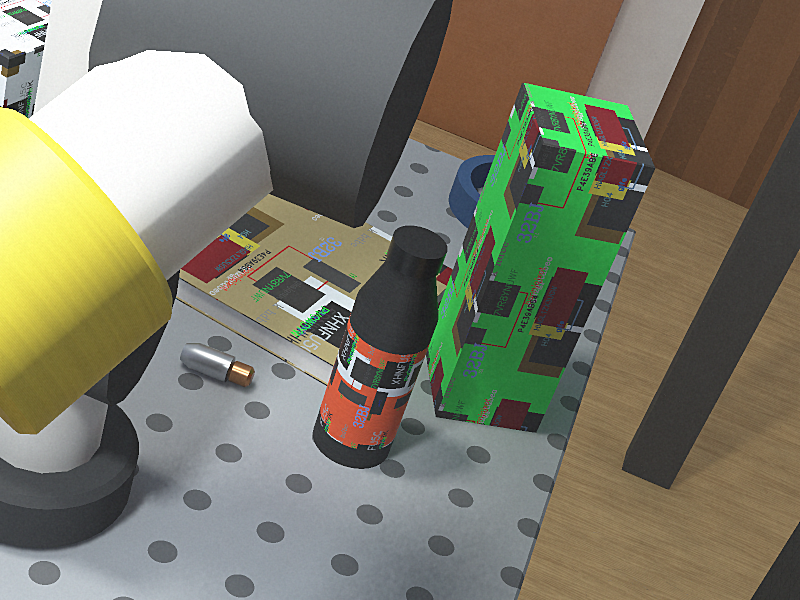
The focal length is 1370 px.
1. What is the distance between the camera and the bottle at column 382, row 352? Answer in inches.
29.0
2. Could you estimate how far the plug at column 216, row 364 is from the camera? Answer in inches.
31.6
3. The box at column 535, row 256 is how far from the camera? Answer in inches.
30.5
